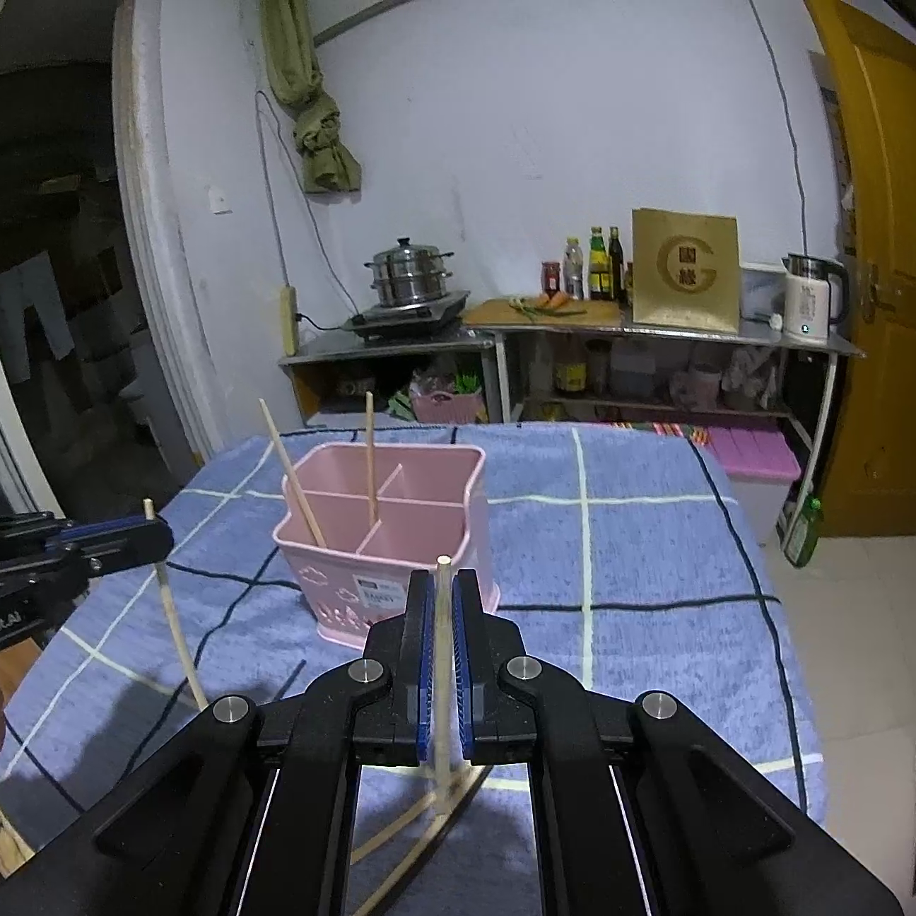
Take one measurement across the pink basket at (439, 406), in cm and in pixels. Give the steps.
True size ≈ 22.4 cm
Opposite edges: (413, 408), (483, 408)
Size in pixels = 483 - 413 = 70 px
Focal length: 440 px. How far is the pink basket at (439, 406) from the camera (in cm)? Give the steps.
Depth = focal length · true size / size in pixels = 440 · 22.4 / 70 = 140.8 cm
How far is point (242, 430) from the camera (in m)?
1.303
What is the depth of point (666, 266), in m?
0.898
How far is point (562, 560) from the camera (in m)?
0.390
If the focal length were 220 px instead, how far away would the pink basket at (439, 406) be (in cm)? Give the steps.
Depth = focal length · true size / size in pixels = 220 · 22.4 / 70 = 70.4 cm
